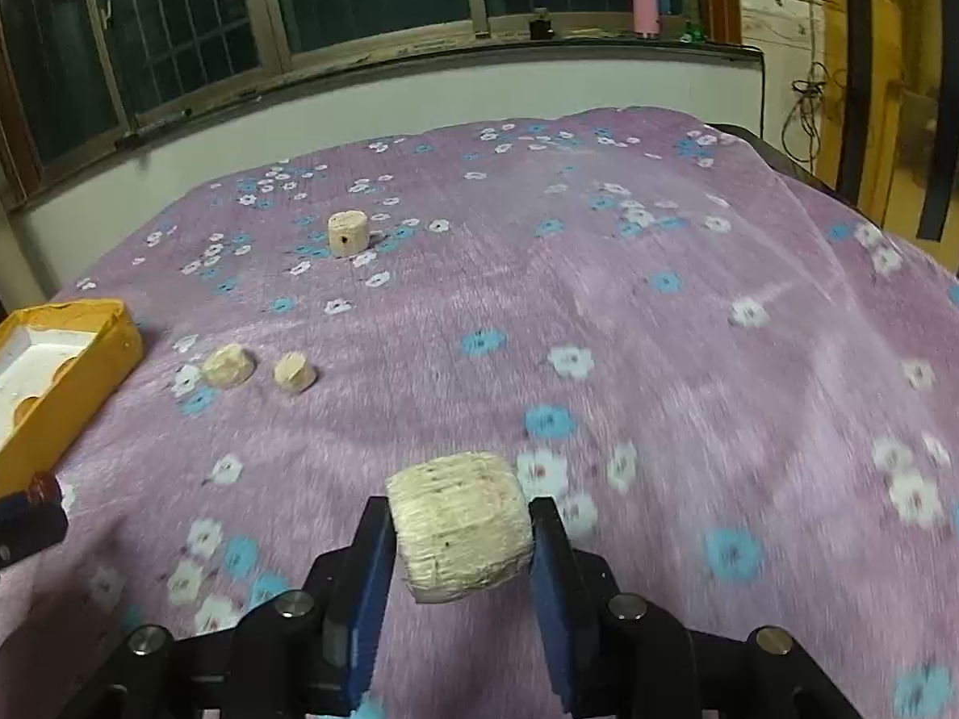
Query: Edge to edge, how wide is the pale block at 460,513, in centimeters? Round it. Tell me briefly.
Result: 3 cm
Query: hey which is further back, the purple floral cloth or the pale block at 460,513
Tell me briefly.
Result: The purple floral cloth is further.
